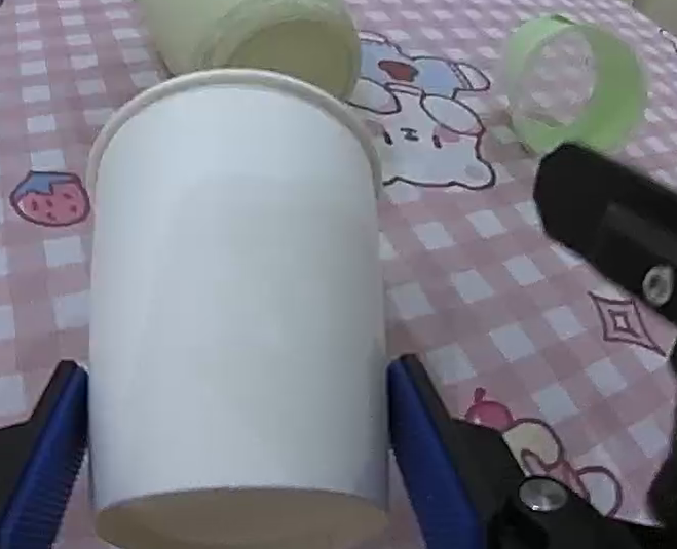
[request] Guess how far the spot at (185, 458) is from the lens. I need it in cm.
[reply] 8.6 cm
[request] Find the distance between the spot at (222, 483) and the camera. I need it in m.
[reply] 0.083 m
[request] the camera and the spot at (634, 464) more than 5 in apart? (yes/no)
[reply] Yes
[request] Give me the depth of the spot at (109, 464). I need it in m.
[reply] 0.091 m
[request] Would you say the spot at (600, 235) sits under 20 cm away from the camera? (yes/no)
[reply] Yes
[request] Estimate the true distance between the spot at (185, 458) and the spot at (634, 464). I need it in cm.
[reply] 13.6 cm
